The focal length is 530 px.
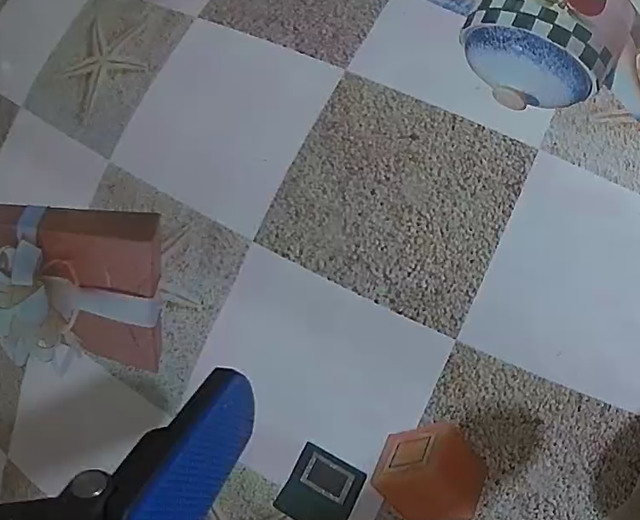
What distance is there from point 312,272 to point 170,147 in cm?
6.8

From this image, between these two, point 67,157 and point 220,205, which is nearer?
point 220,205

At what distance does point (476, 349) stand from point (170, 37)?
15.6cm

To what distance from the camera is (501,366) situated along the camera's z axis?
0.453 feet

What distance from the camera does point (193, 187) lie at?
0.170 meters

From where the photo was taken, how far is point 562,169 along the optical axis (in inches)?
5.59

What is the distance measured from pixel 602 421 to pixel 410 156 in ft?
0.320

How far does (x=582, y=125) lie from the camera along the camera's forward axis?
142mm

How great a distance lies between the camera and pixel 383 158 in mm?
156

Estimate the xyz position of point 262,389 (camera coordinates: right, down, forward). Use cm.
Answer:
(-1.8, 3.8, 15.3)

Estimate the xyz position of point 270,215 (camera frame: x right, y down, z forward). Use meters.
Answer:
(-0.015, -0.013, 0.161)

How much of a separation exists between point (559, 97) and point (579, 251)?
0.164ft

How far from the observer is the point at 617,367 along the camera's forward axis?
0.130 metres

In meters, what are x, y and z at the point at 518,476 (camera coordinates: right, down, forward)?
(0.053, 0.063, 0.132)

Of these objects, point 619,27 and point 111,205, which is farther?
point 111,205

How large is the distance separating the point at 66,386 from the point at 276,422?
3.26 inches

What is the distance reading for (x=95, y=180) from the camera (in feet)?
0.593

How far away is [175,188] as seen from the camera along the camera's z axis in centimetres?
17.1

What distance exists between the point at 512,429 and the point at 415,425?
0.027 meters

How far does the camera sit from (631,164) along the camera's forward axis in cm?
13.7
